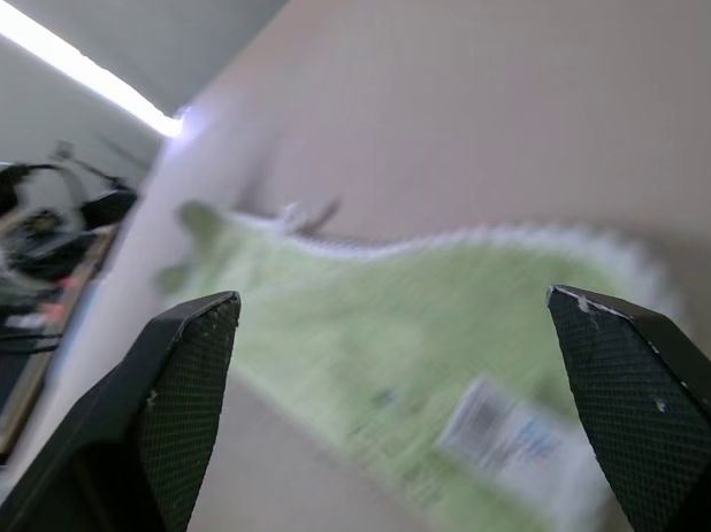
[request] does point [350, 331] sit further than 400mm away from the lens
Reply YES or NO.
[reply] NO
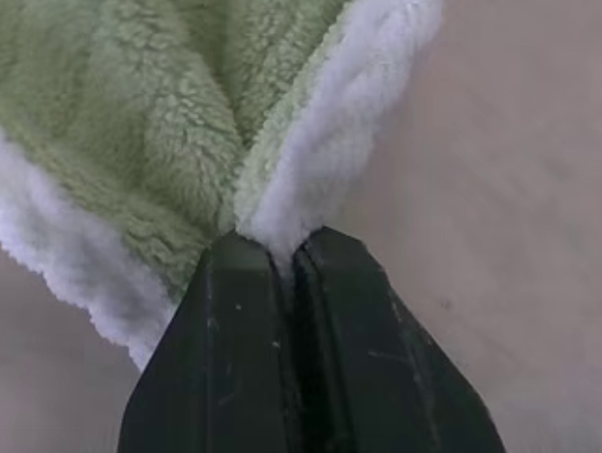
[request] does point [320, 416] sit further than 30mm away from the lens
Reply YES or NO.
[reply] YES
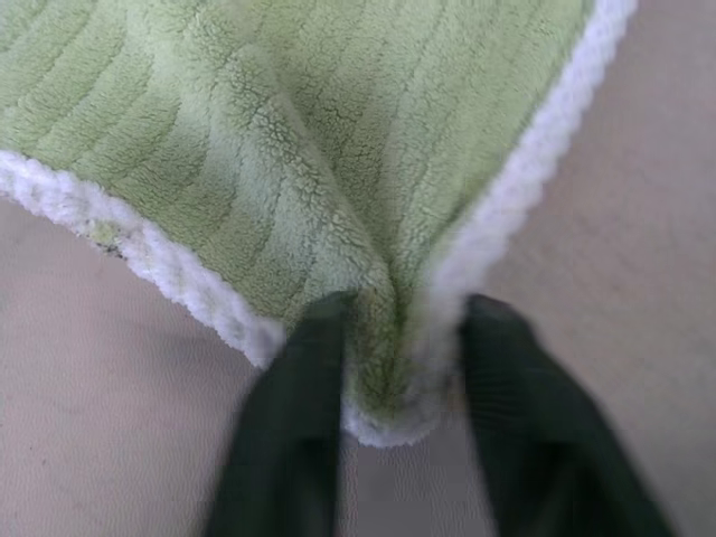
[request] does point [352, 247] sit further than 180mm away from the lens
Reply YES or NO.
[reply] NO
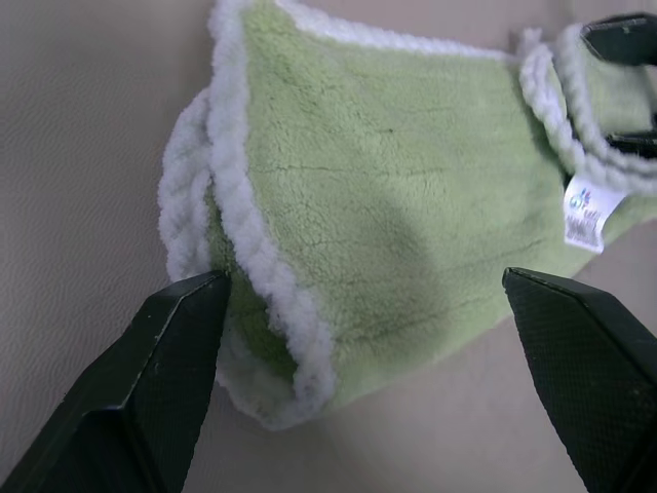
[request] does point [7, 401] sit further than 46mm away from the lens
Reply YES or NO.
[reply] YES
